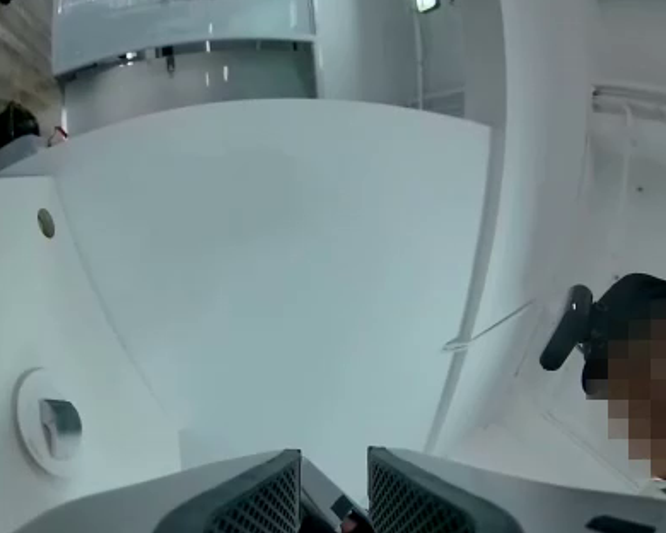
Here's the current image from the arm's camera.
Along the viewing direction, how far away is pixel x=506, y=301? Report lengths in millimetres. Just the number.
1312

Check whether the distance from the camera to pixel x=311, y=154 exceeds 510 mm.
Yep

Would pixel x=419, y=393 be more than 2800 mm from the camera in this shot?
Nope

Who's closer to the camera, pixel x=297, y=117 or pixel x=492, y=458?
pixel x=297, y=117

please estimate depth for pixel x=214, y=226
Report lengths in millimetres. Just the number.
589

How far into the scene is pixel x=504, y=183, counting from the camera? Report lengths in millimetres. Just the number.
1023

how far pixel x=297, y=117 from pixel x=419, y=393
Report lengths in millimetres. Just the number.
1403

